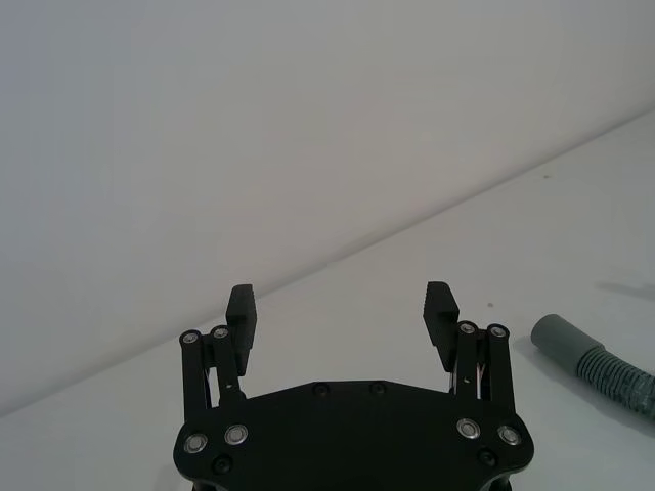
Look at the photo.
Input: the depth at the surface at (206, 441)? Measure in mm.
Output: Approx. 93 millimeters
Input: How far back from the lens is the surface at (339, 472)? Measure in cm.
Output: Approx. 8.5 centimeters
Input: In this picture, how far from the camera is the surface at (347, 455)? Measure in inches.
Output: Approx. 3.5 inches
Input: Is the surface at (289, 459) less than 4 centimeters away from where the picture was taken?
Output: Nope
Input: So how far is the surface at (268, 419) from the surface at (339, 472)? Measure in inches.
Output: Approx. 0.9 inches
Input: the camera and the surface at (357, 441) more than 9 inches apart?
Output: Nope
